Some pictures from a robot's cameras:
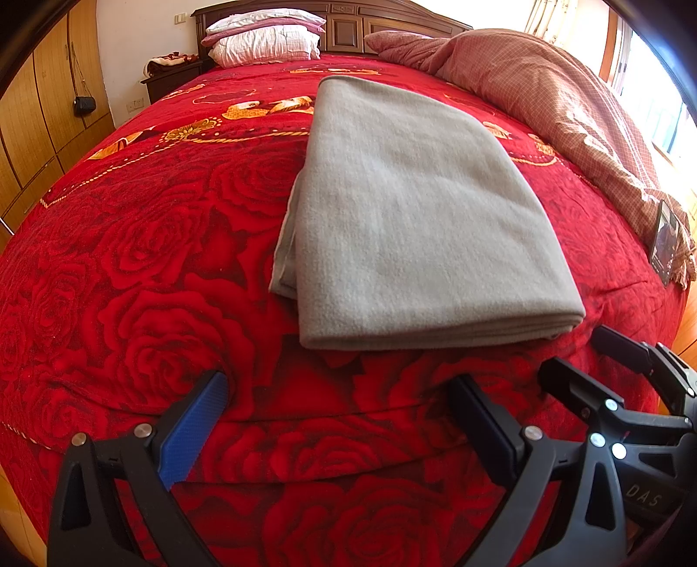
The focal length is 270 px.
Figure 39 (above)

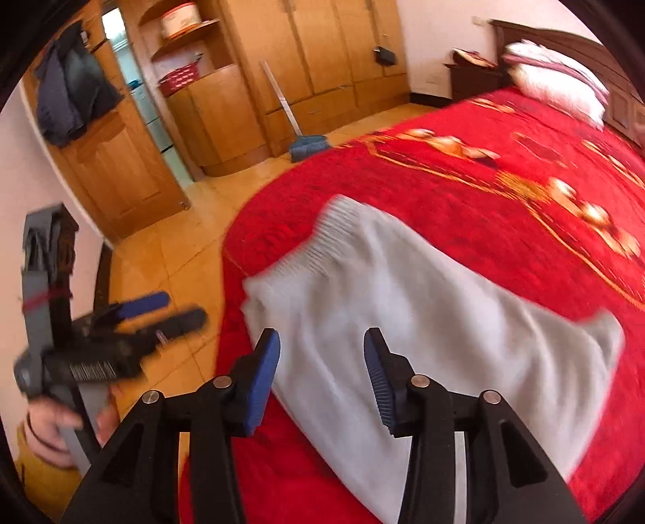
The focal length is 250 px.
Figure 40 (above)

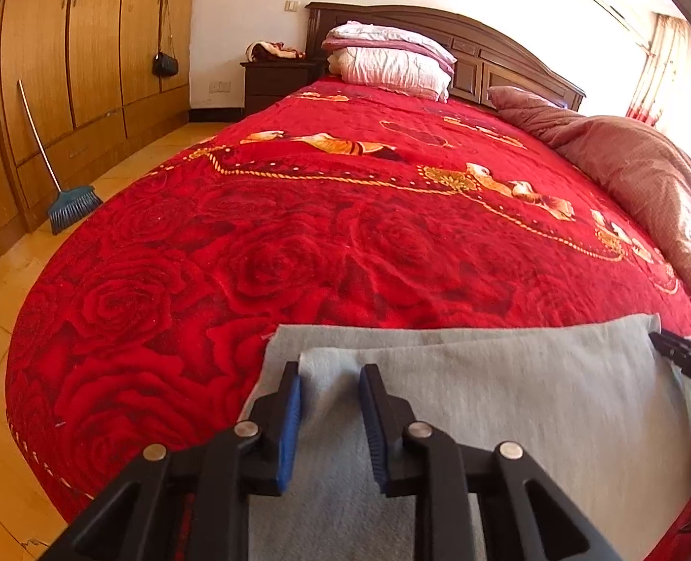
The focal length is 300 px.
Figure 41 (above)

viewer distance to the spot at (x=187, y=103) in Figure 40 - 1132 mm.
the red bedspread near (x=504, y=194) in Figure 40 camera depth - 240 mm.
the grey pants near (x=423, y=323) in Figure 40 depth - 154 mm.
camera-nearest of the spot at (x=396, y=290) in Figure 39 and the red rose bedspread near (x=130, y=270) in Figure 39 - The spot at (x=396, y=290) in Figure 39.
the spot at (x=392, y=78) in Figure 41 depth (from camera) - 1133 mm.
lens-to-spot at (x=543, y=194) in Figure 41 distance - 387 mm.
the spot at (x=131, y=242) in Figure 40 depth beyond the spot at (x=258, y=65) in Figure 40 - 312 mm.
